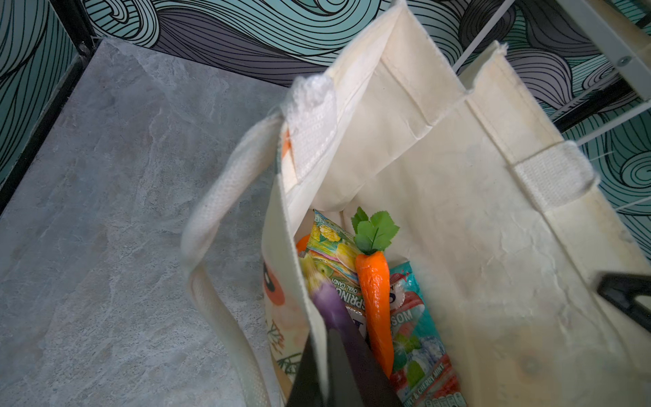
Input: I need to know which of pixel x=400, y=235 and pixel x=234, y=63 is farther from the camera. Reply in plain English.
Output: It would be pixel x=234, y=63.
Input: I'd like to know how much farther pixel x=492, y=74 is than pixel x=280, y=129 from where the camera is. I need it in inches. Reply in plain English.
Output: Around 3.1 in, I think.
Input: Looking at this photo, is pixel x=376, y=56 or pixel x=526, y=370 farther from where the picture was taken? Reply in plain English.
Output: Pixel x=526, y=370 is the farther one.
